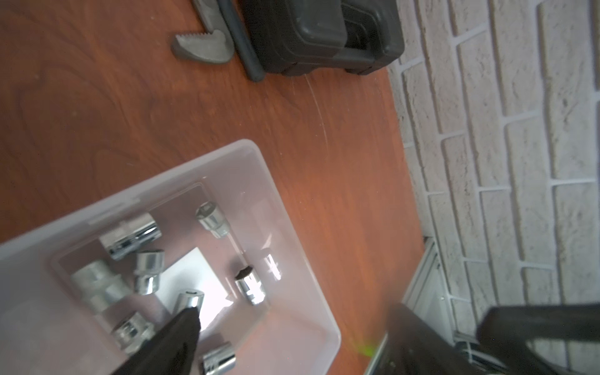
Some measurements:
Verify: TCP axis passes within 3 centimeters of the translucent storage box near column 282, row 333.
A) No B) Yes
A)
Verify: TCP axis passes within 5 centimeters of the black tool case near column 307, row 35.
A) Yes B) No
B)
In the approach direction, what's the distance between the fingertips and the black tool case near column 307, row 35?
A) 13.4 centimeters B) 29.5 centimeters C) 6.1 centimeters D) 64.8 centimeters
A)
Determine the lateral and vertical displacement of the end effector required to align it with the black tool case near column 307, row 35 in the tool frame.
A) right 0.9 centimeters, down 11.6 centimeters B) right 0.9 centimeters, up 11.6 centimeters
B)
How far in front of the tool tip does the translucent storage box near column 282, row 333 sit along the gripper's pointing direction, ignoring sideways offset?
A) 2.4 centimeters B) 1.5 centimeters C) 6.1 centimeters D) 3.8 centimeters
D)
